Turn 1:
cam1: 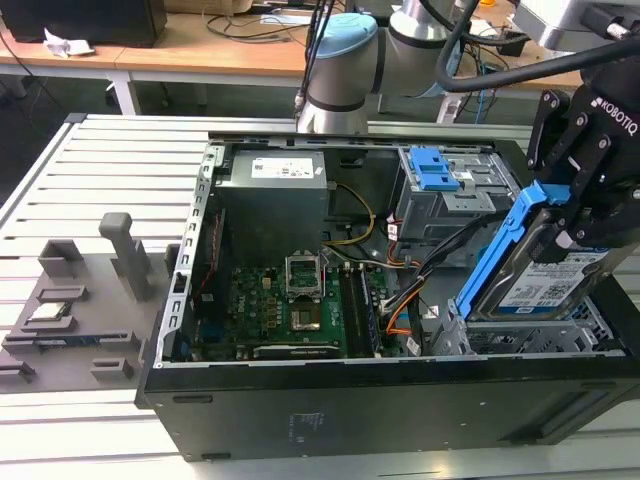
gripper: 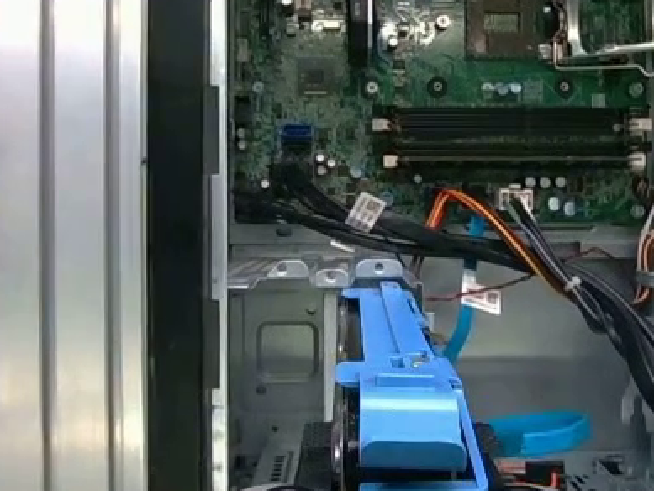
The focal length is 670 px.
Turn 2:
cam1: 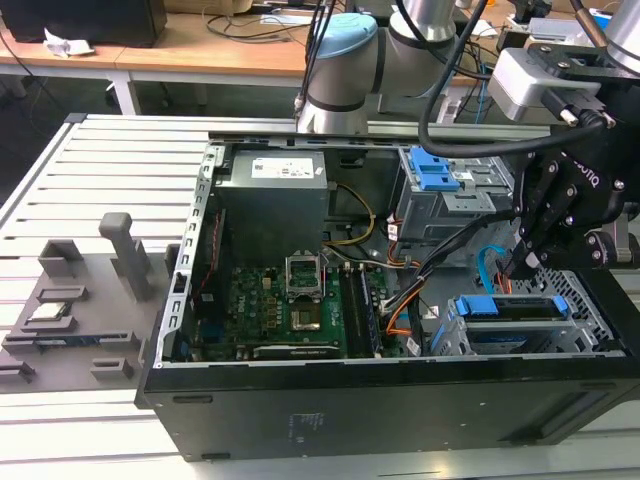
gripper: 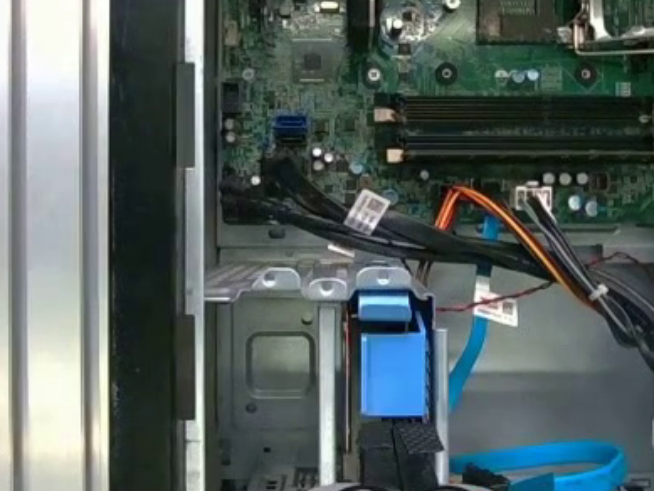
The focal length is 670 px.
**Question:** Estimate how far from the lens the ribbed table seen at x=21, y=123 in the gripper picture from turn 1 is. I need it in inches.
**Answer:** Roughly 16.1 inches

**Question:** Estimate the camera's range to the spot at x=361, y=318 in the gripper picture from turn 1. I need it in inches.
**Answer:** Roughly 7.3 inches

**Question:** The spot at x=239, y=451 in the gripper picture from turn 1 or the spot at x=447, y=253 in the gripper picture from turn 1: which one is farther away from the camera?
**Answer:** The spot at x=239, y=451 in the gripper picture from turn 1

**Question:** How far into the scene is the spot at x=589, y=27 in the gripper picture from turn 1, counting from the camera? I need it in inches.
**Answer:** Roughly 14.9 inches

